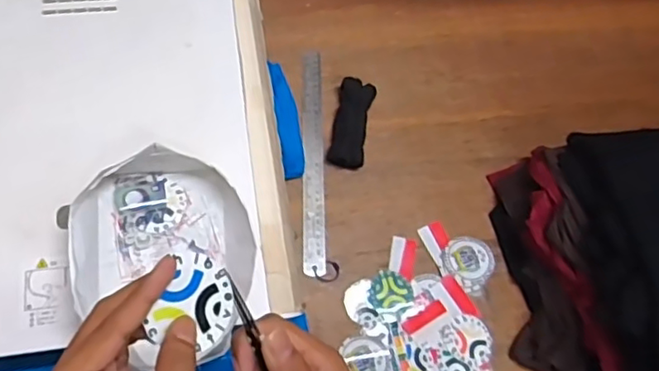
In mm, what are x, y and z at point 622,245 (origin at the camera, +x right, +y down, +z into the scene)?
(311, 61, 687)

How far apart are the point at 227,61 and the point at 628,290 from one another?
19.36 inches

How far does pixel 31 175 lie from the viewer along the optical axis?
564mm

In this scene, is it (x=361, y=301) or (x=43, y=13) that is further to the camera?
(x=361, y=301)

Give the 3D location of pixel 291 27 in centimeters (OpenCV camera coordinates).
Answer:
(-5.8, -24.0, 87.5)

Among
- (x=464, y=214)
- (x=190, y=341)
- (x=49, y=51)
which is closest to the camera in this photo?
(x=190, y=341)

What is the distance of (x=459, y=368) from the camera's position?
2.490 ft

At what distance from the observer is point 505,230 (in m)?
0.816

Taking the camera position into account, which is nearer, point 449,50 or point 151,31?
point 151,31

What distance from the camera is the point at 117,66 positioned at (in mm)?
623

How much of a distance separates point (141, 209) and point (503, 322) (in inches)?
18.91

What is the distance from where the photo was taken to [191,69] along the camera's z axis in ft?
2.087

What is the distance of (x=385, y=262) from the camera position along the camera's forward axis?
78.5cm

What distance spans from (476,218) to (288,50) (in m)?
0.352

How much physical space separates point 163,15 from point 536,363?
1.993 ft

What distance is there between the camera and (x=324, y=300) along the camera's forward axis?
75.9 centimetres

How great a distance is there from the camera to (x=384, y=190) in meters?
0.821

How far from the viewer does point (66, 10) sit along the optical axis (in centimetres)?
62.6

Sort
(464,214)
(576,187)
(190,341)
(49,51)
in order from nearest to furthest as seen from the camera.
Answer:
(190,341), (49,51), (576,187), (464,214)

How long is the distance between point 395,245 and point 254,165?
25.9 centimetres

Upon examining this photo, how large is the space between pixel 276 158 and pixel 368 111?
0.251 metres

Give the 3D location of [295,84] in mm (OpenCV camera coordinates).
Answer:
(-51, -146, 842)

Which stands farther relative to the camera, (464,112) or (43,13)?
(464,112)
